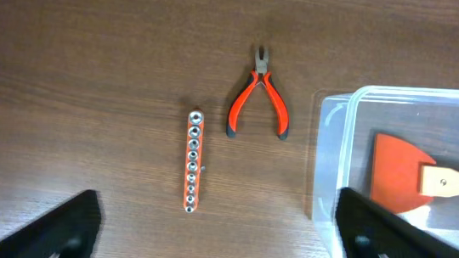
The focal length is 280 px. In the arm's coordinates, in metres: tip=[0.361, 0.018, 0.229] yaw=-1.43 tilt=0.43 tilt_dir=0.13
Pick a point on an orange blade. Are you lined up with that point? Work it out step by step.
Orange blade: pixel (399, 159)
Where the gripper would land: (218, 128)
Gap right in the picture ≈ 0.217 m
Gap up in the picture ≈ -0.036 m
Picture right, in the arm's axes = (cos(yaw), sin(yaw)) = (cos(-1.43), sin(-1.43)) = (0.140, -0.990)
Picture up, in the arm's axes = (-sin(yaw), cos(yaw)) = (0.990, 0.140)
Move = gap right × picture right + gap up × picture up = 0.217 × (0.140, -0.990) + (-0.036) × (0.990, 0.140) = (-0.005, -0.220) m
New position = tip + move = (0.361, 0.018) + (-0.005, -0.220) = (0.356, -0.202) m
Distance to move = √((-0.005)² + (-0.220)²) = 0.220 m
Lined up (within 0.02 m)? 0.220 ≥ 0.02, so no
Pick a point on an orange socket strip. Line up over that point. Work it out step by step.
Orange socket strip: pixel (195, 119)
Where the gripper would land: (218, 128)
Gap right in the picture ≈ -0.027 m
Gap up in the picture ≈ 0.012 m
Picture right, in the arm's axes = (cos(yaw), sin(yaw)) = (cos(-1.43), sin(-1.43)) = (0.140, -0.990)
Picture up, in the arm's axes = (-sin(yaw), cos(yaw)) = (0.990, 0.140)
Move = gap right × picture right + gap up × picture up = -0.027 × (0.140, -0.990) + 0.012 × (0.990, 0.140) = (0.008, 0.028) m
New position = tip + move = (0.361, 0.018) + (0.008, 0.028) = (0.369, 0.046) m
Distance to move = √(0.008² + 0.028²) = 0.029 m
Lined up already (within 0.02 m)? 0.029 ≥ 0.02, so no
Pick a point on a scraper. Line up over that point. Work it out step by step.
Scraper: pixel (410, 181)
Where the gripper would land: (218, 128)
Gap right in the picture ≈ 0.230 m
Gap up in the picture ≈ -0.062 m
Picture right, in the arm's axes = (cos(yaw), sin(yaw)) = (cos(-1.43), sin(-1.43)) = (0.140, -0.990)
Picture up, in the arm's axes = (-sin(yaw), cos(yaw)) = (0.990, 0.140)
Move = gap right × picture right + gap up × picture up = 0.230 × (0.140, -0.990) + (-0.062) × (0.990, 0.140) = (-0.029, -0.236) m
New position = tip + move = (0.361, 0.018) + (-0.029, -0.236) = (0.332, -0.218) m
Distance to move = √((-0.029)² + (-0.236)²) = 0.238 m
Lined up already (within 0.02 m)? 0.238 ≥ 0.02, so no
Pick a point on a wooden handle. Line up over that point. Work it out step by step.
Wooden handle: pixel (444, 182)
Where the gripper would land: (218, 128)
Gap right in the picture ≈ 0.268 m
Gap up in the picture ≈ -0.062 m
Picture right, in the arm's axes = (cos(yaw), sin(yaw)) = (cos(-1.43), sin(-1.43)) = (0.140, -0.990)
Picture up, in the arm's axes = (-sin(yaw), cos(yaw)) = (0.990, 0.140)
Move = gap right × picture right + gap up × picture up = 0.268 × (0.140, -0.990) + (-0.062) × (0.990, 0.140) = (-0.024, -0.274) m
New position = tip + move = (0.361, 0.018) + (-0.024, -0.274) = (0.337, -0.256) m
Distance to move = √((-0.024)² + (-0.274)²) = 0.275 m
Lined up already (within 0.02 m)? 0.275 ≥ 0.02, so no
